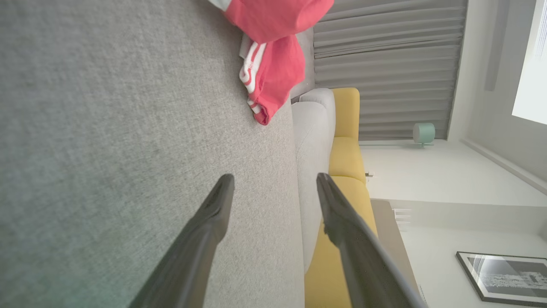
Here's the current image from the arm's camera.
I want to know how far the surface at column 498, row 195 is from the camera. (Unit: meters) 1.797
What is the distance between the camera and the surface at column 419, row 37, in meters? 2.896
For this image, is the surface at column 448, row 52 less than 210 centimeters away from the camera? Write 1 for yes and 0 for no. 0
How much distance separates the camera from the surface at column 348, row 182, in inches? 65.5
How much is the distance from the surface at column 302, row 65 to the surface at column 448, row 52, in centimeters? 394.4
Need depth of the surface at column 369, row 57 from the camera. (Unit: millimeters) 3160
